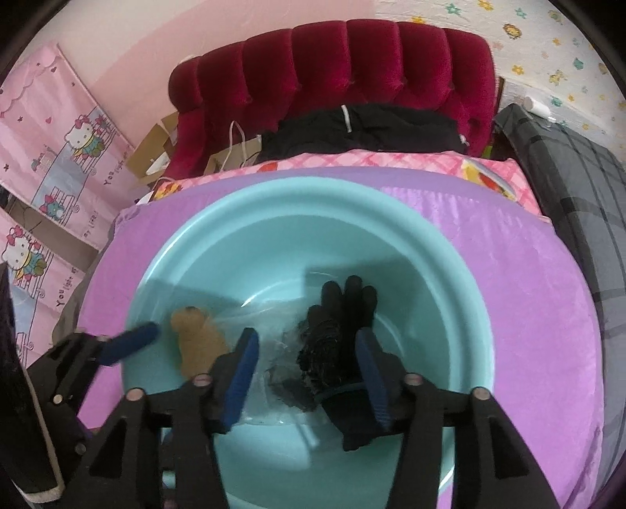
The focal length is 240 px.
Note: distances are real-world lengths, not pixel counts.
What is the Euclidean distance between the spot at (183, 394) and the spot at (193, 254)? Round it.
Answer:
about 15 cm
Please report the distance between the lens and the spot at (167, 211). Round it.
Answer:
about 33 cm
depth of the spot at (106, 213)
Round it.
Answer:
about 89 cm
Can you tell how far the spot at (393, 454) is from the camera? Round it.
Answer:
about 13 cm
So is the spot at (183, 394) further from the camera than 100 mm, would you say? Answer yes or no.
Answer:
no
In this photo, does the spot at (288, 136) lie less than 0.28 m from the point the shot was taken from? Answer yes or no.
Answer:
no
